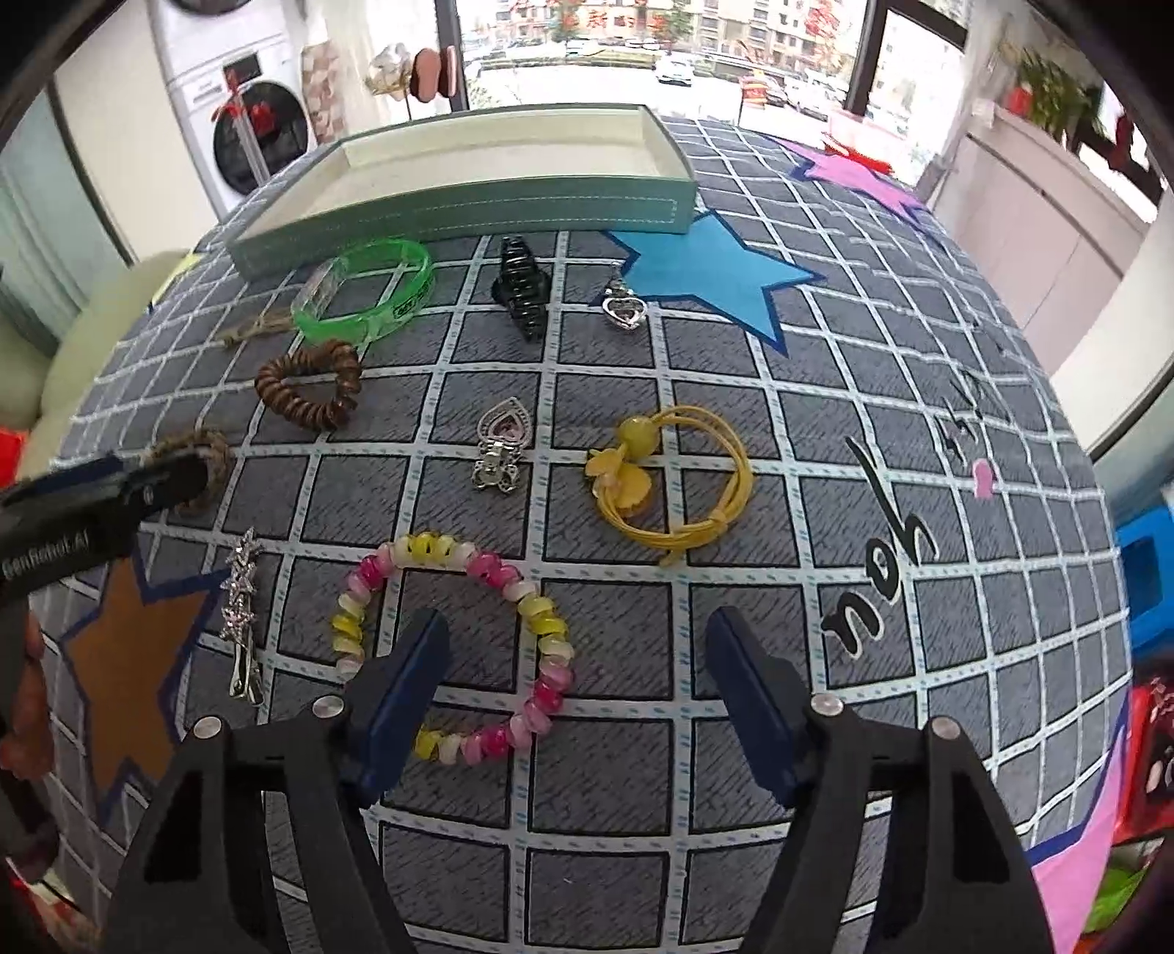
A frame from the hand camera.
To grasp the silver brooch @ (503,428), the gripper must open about 0.6 inches.
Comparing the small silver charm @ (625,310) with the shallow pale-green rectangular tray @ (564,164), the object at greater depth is the shallow pale-green rectangular tray.
